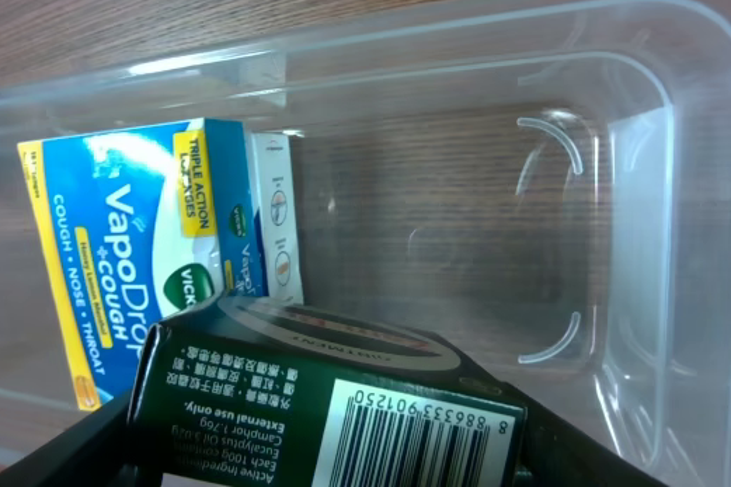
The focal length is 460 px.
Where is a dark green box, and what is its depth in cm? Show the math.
Location: (292, 395)
Edges: (133, 391), (504, 391)
Size in pixels = 504 − 133 = 371 px
Real size ≈ 6.3 cm
Depth = focal length × real size / size in pixels = 460 × 6.3 / 371 = 7.8 cm
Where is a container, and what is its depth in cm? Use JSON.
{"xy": [532, 128], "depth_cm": 17.9}
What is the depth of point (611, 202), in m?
0.173
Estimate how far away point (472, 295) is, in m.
0.197
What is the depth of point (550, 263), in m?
0.184
